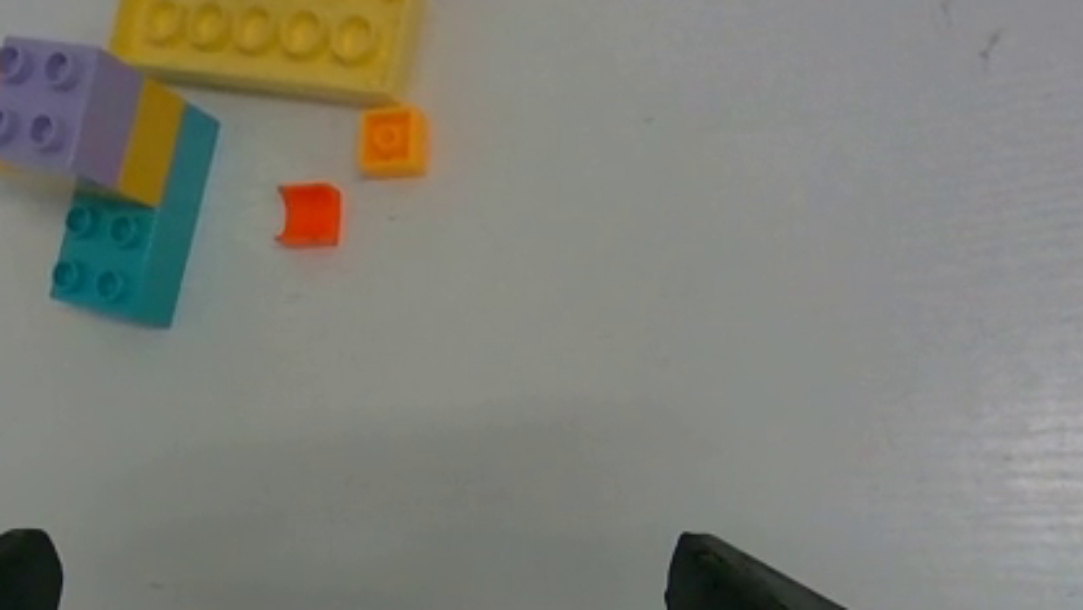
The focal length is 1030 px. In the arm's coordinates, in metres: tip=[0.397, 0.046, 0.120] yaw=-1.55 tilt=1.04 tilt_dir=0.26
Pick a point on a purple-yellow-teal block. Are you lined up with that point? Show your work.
Purple-yellow-teal block: pixel (90, 124)
Where the gripper would land if lowered vertically: (554, 553)
Error right in the image ≈ -0.100 m
Error up in the image ≈ 0.106 m
Image right, in the arm's axes = (cos(yaw), sin(yaw)) = (cos(-1.55), sin(-1.55)) = (0.021, -1.000)
Image up, in the arm's axes = (-sin(yaw), cos(yaw)) = (1.000, 0.021)
Move = error right * image right + error up * image up = -0.100 * (0.021, -1.000) + 0.106 * (1.000, 0.021) = (0.104, 0.102) m
Target = tip + move = (0.397, 0.046) + (0.104, 0.102) = (0.501, 0.148) m
Distance to move = sqrt(0.104^2 + 0.102^2) = 0.146 m
Lined up (within 0.02 m)? 0.146 >= 0.02, so no
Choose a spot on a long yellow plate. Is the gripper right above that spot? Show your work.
Long yellow plate: pixel (265, 32)
Where the gripper would land if lowered vertically: (554, 553)
Error right in the image ≈ -0.075 m
Error up in the image ≈ 0.147 m
Image right, in the arm's axes = (cos(yaw), sin(yaw)) = (cos(-1.55), sin(-1.55)) = (0.021, -1.000)
Image up, in the arm's axes = (-sin(yaw), cos(yaw)) = (1.000, 0.021)
Move = error right * image right + error up * image up = -0.075 * (0.021, -1.000) + 0.147 * (1.000, 0.021) = (0.145, 0.078) m
Target = tip + move = (0.397, 0.046) + (0.145, 0.078) = (0.542, 0.124) m
Distance to move = sqrt(0.145^2 + 0.078^2) = 0.165 m
Lined up (within 0.02 m)? 0.165 >= 0.02, so no
